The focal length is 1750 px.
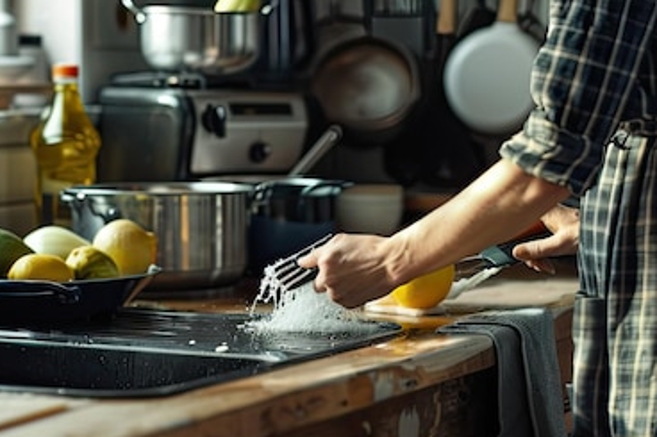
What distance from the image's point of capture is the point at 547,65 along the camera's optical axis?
1800 millimetres

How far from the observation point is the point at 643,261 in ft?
6.31

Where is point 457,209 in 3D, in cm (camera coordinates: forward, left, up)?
(192, -14, 1)

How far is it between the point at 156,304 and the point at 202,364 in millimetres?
445

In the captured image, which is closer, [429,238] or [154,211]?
[429,238]

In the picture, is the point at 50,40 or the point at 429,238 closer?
the point at 429,238

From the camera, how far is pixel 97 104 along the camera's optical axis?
305 centimetres

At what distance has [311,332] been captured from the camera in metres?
2.18

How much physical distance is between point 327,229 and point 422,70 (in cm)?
76

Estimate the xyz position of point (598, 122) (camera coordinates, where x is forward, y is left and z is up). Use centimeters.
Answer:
(179, -27, 10)

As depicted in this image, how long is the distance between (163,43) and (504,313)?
2.87 ft

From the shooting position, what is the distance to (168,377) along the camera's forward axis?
6.78 ft

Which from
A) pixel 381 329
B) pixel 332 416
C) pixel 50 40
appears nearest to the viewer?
pixel 332 416

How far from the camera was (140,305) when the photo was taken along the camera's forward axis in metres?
2.45

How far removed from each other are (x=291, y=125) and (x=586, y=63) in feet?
4.44

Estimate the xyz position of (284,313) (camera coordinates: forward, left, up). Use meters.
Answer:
(2.21, 0.06, -0.12)

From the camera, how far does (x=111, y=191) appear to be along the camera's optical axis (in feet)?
8.39

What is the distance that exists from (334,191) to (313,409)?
104cm

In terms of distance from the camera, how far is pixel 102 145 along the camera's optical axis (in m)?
2.99

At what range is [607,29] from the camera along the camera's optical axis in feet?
5.86

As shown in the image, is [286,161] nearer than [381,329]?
No

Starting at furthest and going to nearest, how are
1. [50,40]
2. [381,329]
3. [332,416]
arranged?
[50,40], [381,329], [332,416]

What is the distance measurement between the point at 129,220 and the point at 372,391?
731 millimetres
